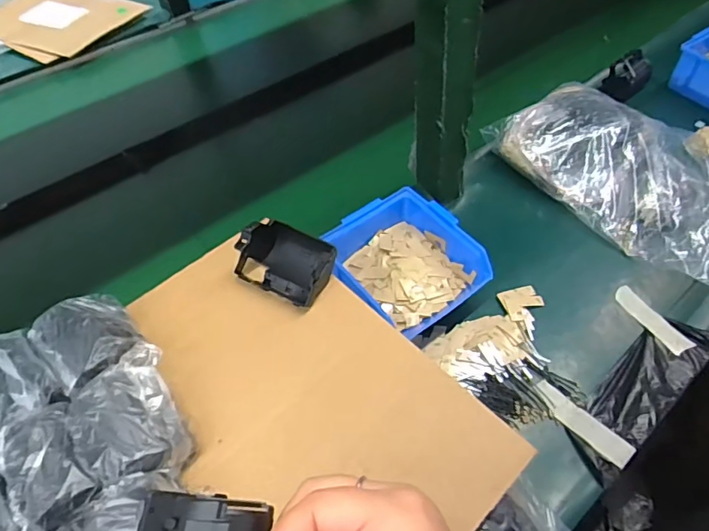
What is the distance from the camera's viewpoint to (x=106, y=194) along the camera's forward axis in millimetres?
684

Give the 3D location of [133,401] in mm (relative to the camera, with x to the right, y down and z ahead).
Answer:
(-138, 86, 329)

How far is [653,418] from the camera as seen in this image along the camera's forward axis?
0.419 m

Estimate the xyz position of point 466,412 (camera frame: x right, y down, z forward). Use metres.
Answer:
(0.078, 0.102, 0.339)

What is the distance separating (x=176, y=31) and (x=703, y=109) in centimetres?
94.9

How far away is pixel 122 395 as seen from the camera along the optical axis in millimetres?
330

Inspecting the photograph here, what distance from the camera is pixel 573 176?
56.8cm

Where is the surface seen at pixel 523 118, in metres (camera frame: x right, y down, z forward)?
(0.208, -0.181, 0.592)

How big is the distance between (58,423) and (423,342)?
0.301 metres

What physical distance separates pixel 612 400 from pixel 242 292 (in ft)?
1.130

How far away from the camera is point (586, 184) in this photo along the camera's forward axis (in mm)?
558

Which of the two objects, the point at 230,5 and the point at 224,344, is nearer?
the point at 224,344

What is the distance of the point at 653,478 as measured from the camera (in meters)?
0.655

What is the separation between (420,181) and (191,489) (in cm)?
39.7

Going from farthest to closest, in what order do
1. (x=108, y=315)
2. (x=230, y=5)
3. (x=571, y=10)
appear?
(x=230, y=5) → (x=571, y=10) → (x=108, y=315)

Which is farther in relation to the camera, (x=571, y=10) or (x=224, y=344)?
(x=571, y=10)

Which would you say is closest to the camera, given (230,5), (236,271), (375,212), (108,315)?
(108,315)

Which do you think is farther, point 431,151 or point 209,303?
point 431,151

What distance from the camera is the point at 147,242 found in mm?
649

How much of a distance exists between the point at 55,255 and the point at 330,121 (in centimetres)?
39.4

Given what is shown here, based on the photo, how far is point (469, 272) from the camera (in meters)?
0.504

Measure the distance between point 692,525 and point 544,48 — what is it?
2.603 ft

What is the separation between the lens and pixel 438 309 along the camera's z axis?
19.12 inches
